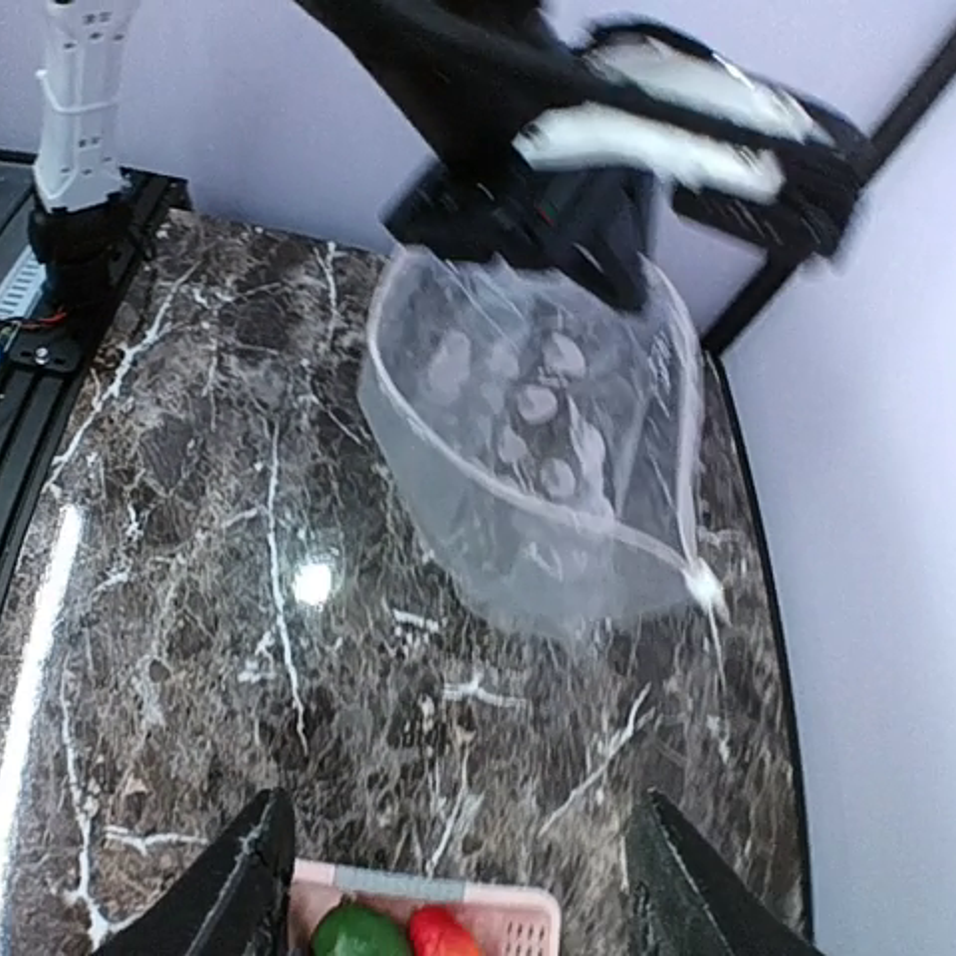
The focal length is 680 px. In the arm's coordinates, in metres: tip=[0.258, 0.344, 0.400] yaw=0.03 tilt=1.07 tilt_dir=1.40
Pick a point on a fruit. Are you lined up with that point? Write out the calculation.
Fruit: pixel (351, 931)
Going straight down, the gripper lands at: (269, 858)
Offset right in the image ≈ 0.048 m
Offset up in the image ≈ -0.043 m
Image right, in the arm's axes = (cos(yaw), sin(yaw)) = (cos(0.03), sin(0.03)) = (1.000, 0.030)
Image up, in the arm's axes = (-sin(yaw), cos(yaw)) = (-0.030, 1.000)
Move = offset right * image right + offset up * image up = 0.048 * (1.000, 0.030) + (-0.043) * (-0.030, 1.000) = (0.049, -0.042) m
Target = tip + move = (0.258, 0.344) + (0.049, -0.042) = (0.307, 0.302) m
Distance to move = sqrt(0.049^2 + (-0.042)^2) = 0.065 m
Lined up (within 0.02 m)? 0.065 >= 0.02, so no
